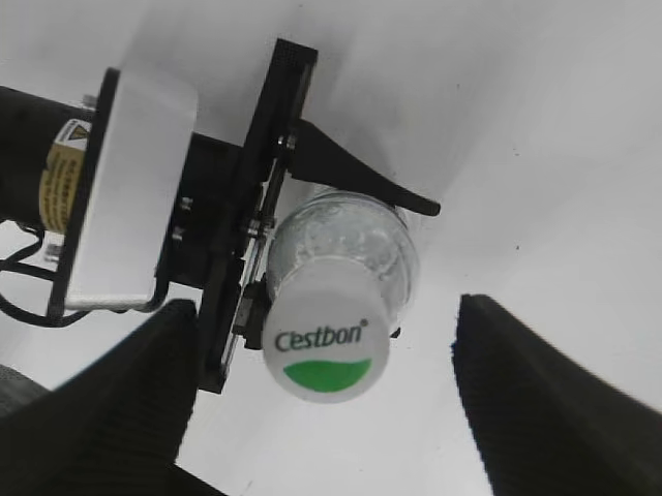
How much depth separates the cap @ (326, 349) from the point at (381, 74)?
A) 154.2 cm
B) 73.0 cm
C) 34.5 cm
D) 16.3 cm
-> D
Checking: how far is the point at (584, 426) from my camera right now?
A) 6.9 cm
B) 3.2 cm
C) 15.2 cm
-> A
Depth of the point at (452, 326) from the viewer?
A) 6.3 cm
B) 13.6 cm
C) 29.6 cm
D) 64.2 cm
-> C
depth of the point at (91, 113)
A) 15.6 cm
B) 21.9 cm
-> B
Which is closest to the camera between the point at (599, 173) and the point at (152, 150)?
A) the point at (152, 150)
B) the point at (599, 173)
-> A
